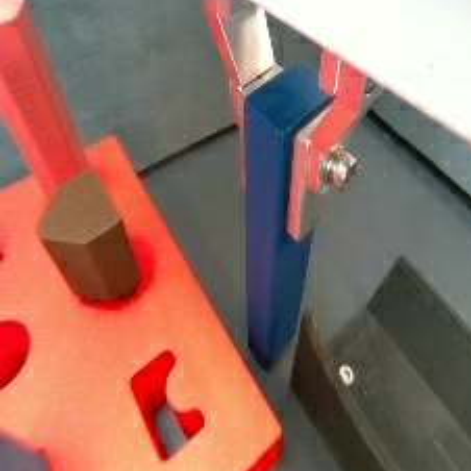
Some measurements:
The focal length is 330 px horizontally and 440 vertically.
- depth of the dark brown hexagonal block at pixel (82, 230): 164 mm.
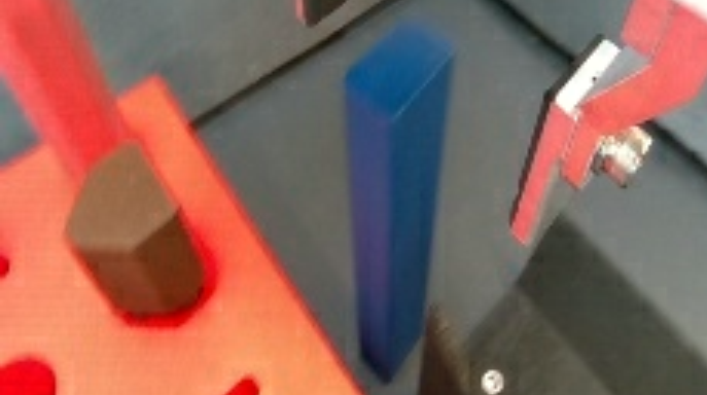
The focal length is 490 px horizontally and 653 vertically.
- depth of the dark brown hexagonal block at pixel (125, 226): 182 mm.
